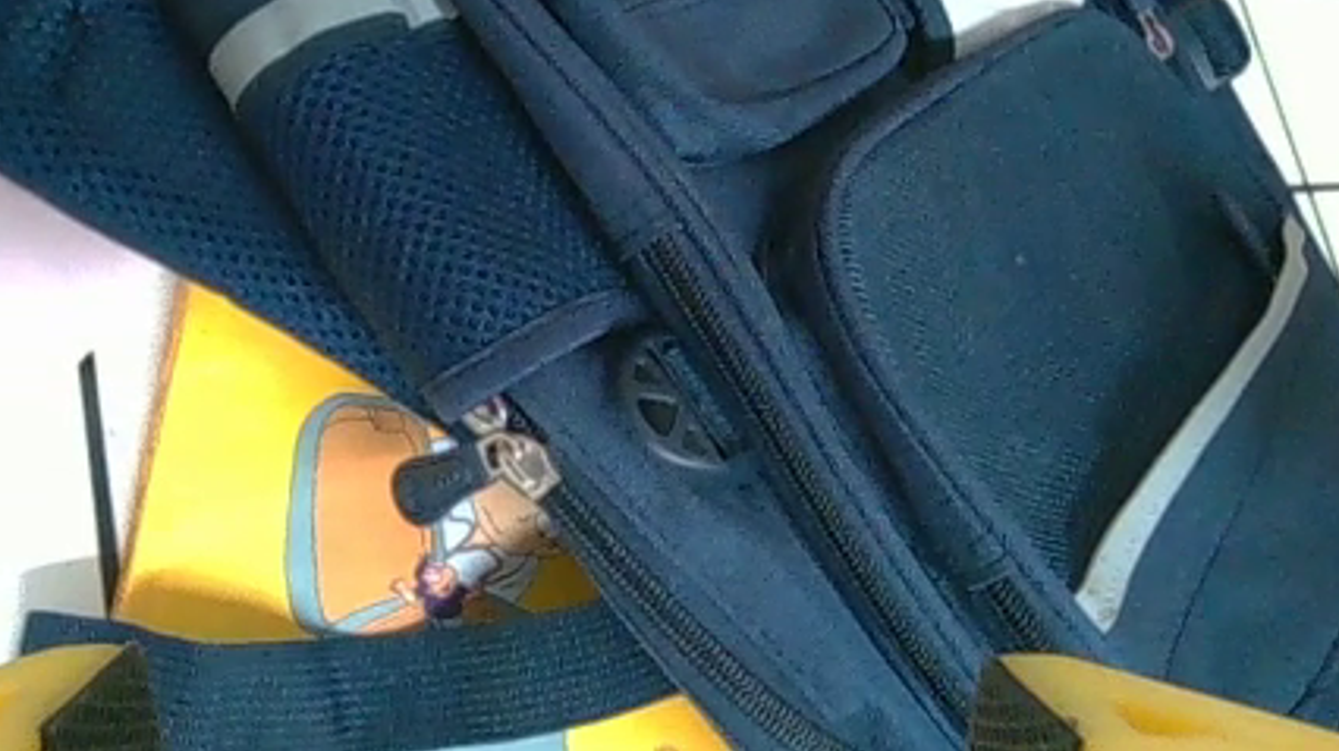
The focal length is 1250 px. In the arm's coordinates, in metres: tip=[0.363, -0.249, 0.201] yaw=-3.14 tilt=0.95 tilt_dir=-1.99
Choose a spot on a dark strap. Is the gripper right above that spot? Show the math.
Dark strap: at (366, 689)
Spot straight below the gripper: (91, 734)
Gap right in the picture ≈ 0.051 m
Gap up in the picture ≈ 0.009 m
Picture right, in the arm's axes = (cos(yaw), sin(yaw)) = (cos(-3.14), sin(-3.14)) = (-1.000, -0.002)
Picture up, in the arm's axes = (-sin(yaw), cos(yaw)) = (0.002, -1.000)
Move = gap right × picture right + gap up × picture up = 0.051 × (-1.000, -0.002) + 0.009 × (0.002, -1.000) = (-0.051, -0.009) m
Target = tip + move = (0.363, -0.249) + (-0.051, -0.009) = (0.312, -0.258) m
Length of the move = √((-0.051)² + (-0.009)²) = 0.052 m
Lined up (within 0.02 m)? 0.052 ≥ 0.02, so no
